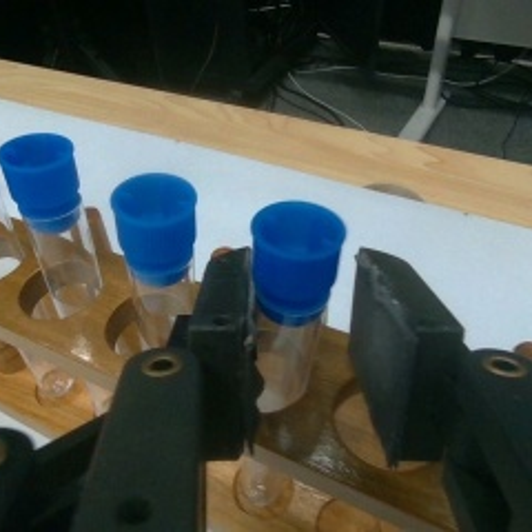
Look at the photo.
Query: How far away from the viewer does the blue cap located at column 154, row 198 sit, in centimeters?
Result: Around 9.3 cm
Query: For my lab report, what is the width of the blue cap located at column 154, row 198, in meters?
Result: Around 0.014 m
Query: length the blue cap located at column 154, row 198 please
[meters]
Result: Around 0.021 m
